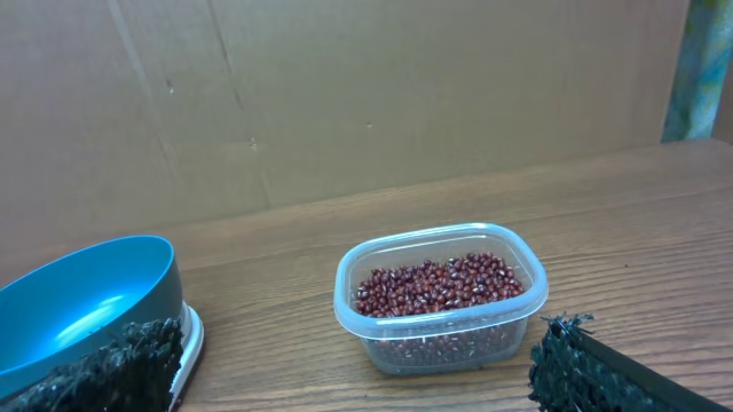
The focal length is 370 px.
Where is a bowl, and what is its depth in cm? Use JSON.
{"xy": [456, 339], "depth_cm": 26.3}
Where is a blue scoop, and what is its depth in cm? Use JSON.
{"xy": [108, 286], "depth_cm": 38.3}
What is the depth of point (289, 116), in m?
0.593
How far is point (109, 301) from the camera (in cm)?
38.2
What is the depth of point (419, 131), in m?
0.607
